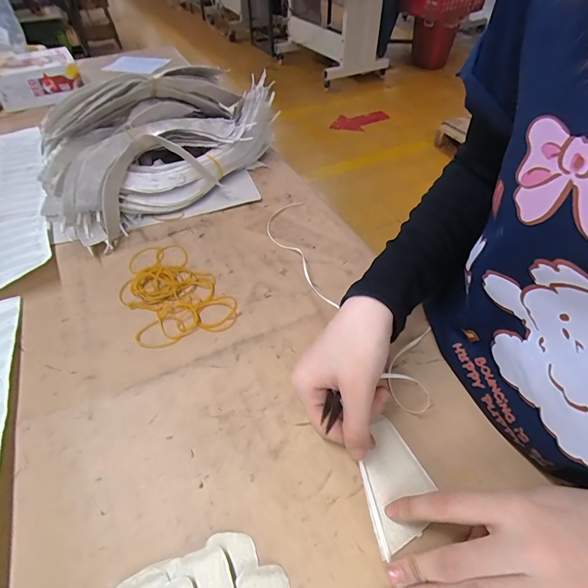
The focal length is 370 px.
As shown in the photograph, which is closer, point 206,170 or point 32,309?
point 32,309

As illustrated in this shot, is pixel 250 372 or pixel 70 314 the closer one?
pixel 250 372

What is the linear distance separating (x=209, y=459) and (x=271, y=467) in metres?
0.05

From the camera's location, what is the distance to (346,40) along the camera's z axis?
2412 mm

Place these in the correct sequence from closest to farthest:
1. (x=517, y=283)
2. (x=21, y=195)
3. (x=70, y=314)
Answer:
1. (x=517, y=283)
2. (x=70, y=314)
3. (x=21, y=195)

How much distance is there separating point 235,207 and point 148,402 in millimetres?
284

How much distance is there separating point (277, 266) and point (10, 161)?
505 millimetres

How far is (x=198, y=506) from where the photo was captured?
26.3 centimetres

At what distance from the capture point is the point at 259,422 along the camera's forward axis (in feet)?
1.00

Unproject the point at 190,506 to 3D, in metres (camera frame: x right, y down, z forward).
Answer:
(-0.075, 0.153, 0.263)

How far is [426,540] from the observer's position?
247mm

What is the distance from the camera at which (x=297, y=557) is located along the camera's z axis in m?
0.24

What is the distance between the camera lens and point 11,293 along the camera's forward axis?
0.39m

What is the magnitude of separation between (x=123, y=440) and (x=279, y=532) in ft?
0.47

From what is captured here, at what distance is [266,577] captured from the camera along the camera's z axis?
0.23 m

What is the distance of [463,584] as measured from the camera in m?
0.21

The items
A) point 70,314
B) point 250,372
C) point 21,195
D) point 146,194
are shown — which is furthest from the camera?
point 21,195

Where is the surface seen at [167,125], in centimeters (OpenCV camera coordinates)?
(-17.0, -22.6, 49.1)

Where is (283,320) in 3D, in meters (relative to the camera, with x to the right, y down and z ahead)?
(-0.010, 0.027, 0.374)

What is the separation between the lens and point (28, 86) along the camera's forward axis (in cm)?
70.4

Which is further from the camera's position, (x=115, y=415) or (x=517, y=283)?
(x=115, y=415)

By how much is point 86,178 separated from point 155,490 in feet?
1.14

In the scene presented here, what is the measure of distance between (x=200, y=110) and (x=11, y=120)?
1.541 feet
